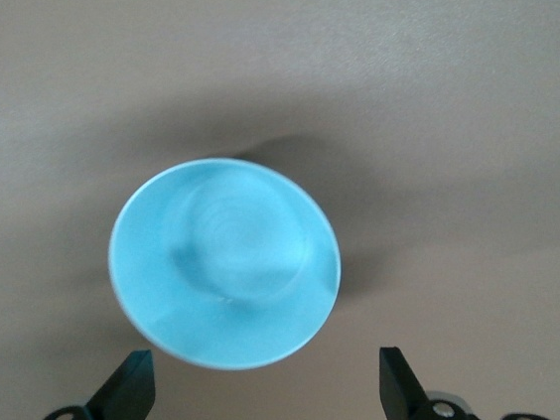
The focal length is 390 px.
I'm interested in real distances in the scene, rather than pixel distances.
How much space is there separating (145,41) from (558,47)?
22.6 centimetres

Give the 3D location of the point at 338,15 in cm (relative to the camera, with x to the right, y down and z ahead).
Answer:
(3.1, -10.4, 20.6)

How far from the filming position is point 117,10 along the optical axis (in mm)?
212

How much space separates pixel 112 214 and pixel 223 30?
132mm

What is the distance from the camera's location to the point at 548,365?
0.263 metres

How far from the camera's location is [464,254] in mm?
242

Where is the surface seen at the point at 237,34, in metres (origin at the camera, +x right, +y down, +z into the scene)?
(-0.023, -0.096, 0.212)

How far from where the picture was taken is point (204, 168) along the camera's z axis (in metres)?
0.216

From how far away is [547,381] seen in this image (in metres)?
0.267

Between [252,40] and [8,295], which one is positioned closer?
[252,40]

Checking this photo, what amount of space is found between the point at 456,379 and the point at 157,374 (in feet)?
0.718

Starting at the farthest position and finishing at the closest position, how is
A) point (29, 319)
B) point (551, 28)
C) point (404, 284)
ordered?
point (29, 319)
point (404, 284)
point (551, 28)

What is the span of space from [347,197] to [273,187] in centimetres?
4.6

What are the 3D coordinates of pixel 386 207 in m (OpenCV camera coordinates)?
(0.066, -0.002, 0.235)

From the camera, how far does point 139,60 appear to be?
0.718 feet

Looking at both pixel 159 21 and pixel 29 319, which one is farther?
pixel 29 319

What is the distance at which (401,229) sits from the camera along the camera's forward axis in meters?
0.239

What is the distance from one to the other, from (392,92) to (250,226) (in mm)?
116

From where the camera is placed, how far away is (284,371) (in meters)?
0.277

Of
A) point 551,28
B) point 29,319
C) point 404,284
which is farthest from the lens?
point 29,319

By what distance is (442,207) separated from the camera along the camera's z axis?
0.766 feet

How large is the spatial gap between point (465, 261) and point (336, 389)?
0.431 feet

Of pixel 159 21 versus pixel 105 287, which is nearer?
pixel 159 21
